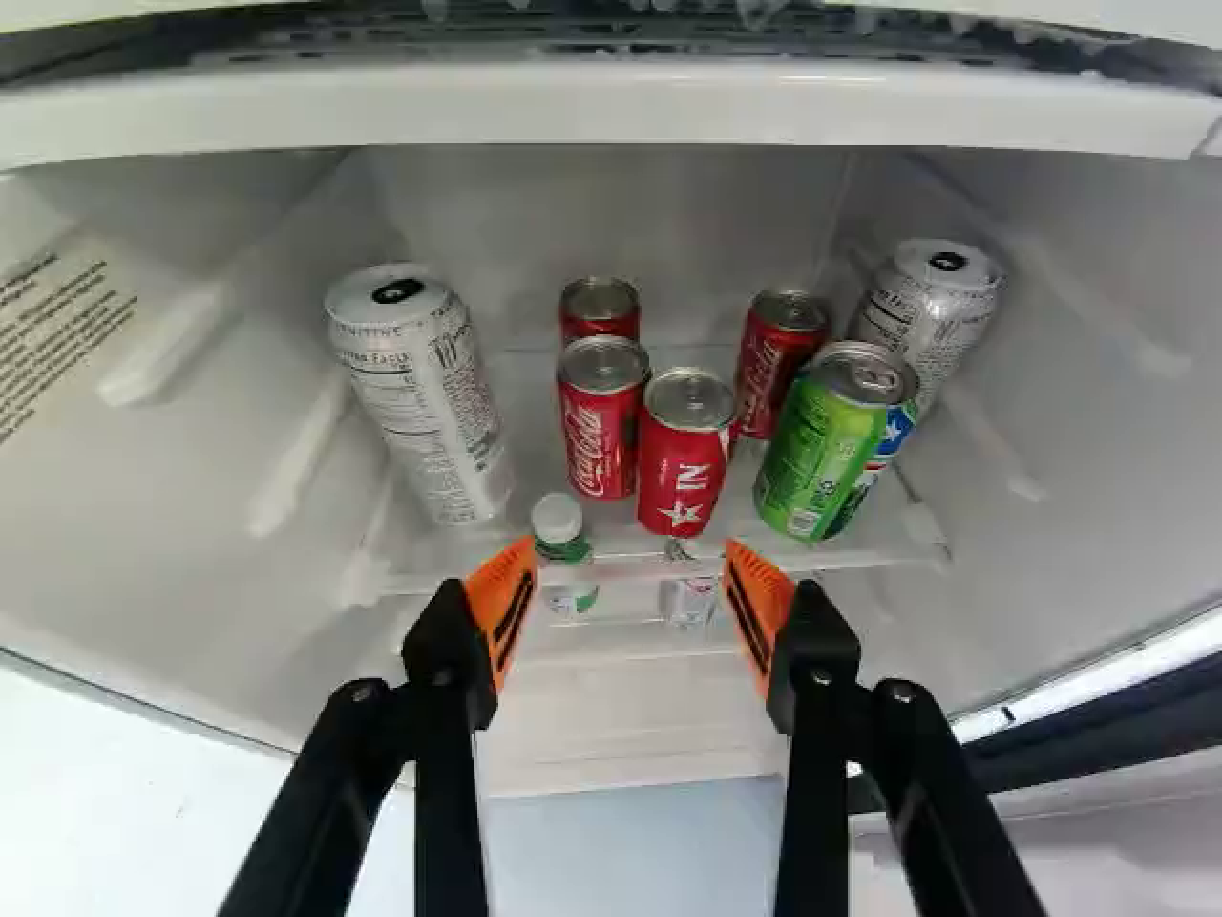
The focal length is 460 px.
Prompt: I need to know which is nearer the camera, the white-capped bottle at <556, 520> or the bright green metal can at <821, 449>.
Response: the bright green metal can

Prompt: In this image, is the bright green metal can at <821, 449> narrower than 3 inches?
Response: yes

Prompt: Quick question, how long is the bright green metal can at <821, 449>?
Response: 4.9 inches

